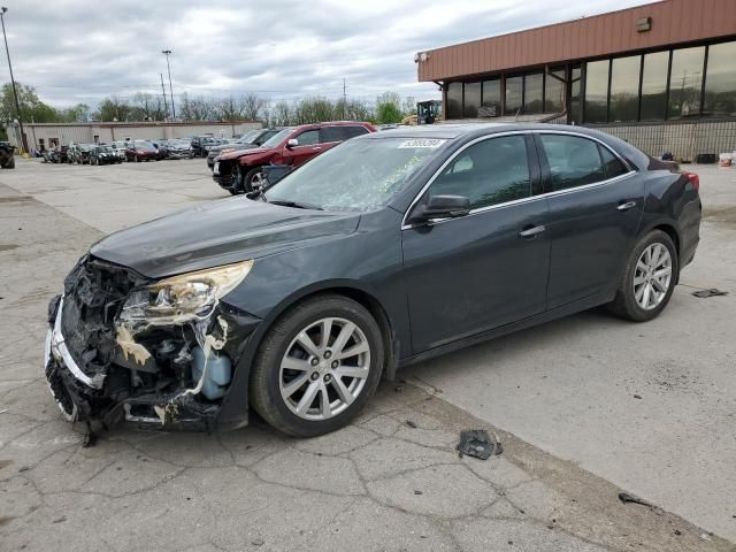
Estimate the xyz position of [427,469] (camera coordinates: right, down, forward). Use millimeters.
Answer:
(281, 921, 2910)

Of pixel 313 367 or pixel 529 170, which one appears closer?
pixel 313 367

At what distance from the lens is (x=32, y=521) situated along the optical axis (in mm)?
2604

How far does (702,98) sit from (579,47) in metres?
4.83

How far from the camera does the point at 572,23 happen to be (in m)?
22.5

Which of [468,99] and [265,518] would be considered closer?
[265,518]

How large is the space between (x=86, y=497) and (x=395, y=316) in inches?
68.4

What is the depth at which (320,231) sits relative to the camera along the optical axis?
10.8 ft

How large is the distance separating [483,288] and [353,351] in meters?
0.98

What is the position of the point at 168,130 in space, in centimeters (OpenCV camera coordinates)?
(-2505, -1826, 7688)

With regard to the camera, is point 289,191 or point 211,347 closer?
point 211,347

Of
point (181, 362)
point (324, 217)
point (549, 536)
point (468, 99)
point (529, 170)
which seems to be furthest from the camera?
point (468, 99)

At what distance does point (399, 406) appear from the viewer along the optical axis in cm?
359

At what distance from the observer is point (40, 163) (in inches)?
1981

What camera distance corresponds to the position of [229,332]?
2840 millimetres

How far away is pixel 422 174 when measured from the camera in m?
3.67

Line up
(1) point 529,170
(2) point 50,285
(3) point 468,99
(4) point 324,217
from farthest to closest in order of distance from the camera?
(3) point 468,99 > (2) point 50,285 > (1) point 529,170 > (4) point 324,217

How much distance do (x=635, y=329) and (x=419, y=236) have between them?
224 centimetres

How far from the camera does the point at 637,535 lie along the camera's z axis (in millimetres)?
2406

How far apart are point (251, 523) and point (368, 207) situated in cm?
183

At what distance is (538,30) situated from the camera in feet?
77.8

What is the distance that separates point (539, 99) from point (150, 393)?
25.4 metres

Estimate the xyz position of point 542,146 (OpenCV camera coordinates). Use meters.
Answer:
(1.20, -0.89, 4.22)
